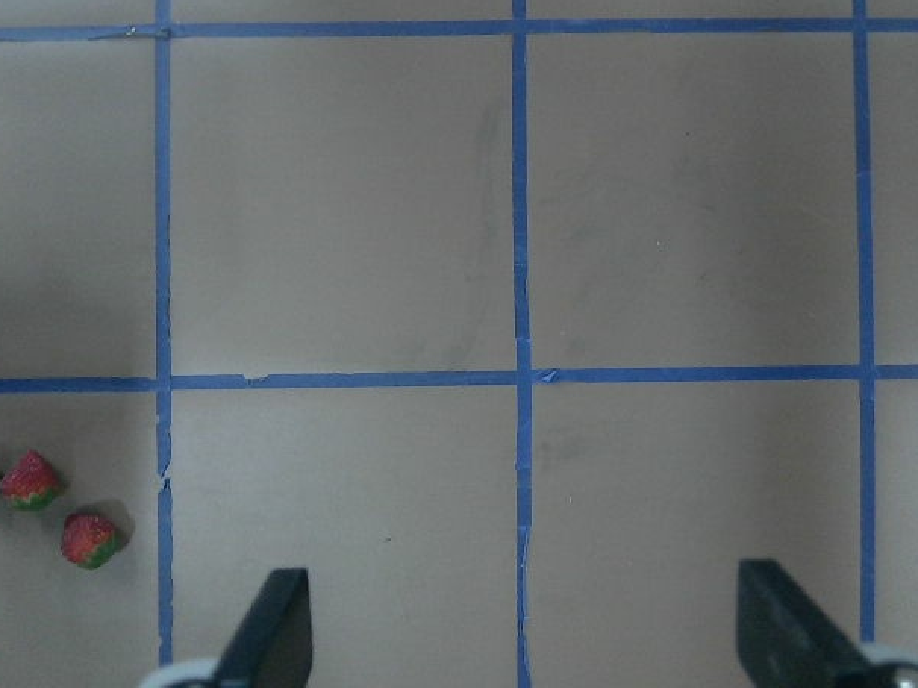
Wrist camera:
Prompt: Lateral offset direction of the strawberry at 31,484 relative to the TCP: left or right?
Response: Confirmed: left.

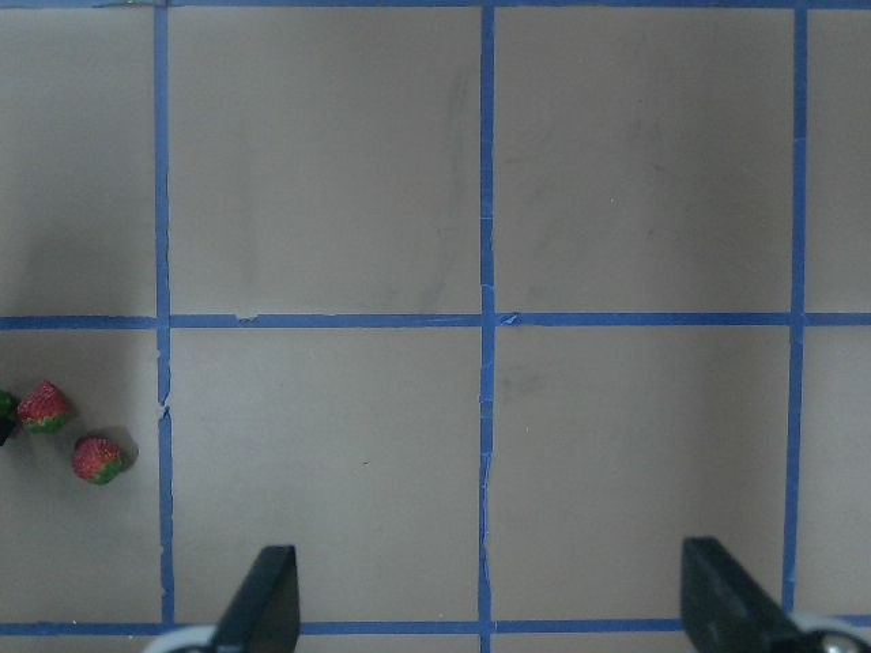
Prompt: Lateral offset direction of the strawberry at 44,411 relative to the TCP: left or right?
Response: Confirmed: left.

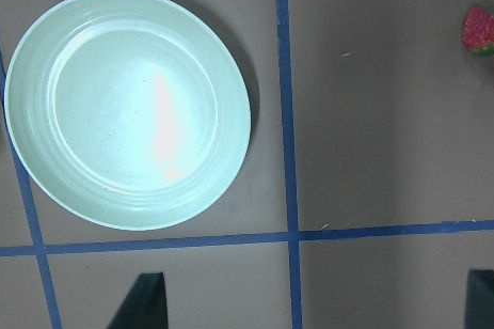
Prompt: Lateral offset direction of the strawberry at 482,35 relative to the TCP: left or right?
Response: Confirmed: right.

